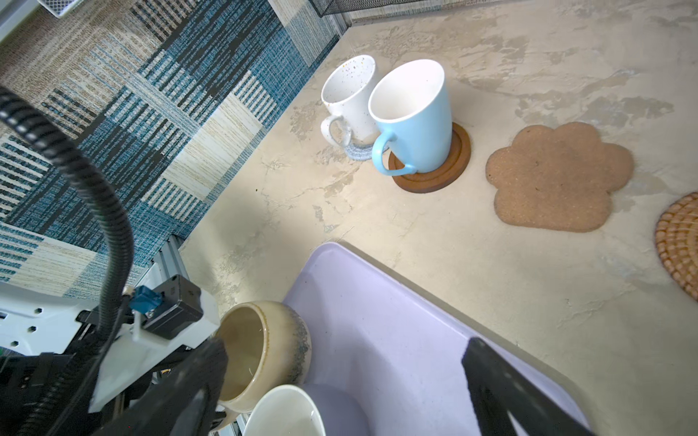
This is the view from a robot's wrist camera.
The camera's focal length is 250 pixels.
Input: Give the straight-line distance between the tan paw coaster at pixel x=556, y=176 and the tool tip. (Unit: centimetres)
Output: 28.2 centimetres
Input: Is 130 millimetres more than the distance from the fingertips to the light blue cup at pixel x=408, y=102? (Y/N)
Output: N
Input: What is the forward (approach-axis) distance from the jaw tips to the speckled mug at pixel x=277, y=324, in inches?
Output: 4.6 inches
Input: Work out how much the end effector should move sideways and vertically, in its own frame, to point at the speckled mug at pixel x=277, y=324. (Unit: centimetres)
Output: left 6.6 centimetres, then down 11.9 centimetres
